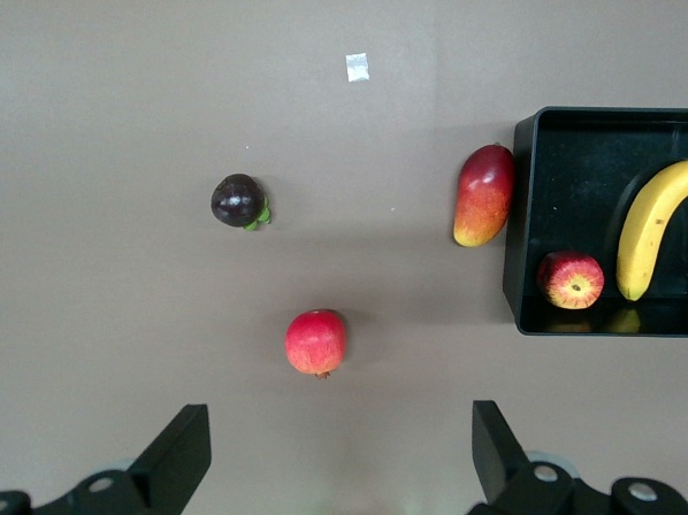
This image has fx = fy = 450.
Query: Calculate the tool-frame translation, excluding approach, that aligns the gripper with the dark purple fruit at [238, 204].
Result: left: 0.140m / up: 0.077m
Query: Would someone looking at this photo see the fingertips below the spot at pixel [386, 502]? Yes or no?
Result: no
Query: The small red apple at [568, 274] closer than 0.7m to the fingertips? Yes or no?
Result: yes
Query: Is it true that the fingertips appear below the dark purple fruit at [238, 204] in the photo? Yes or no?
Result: yes
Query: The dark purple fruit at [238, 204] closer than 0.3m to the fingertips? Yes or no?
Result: no
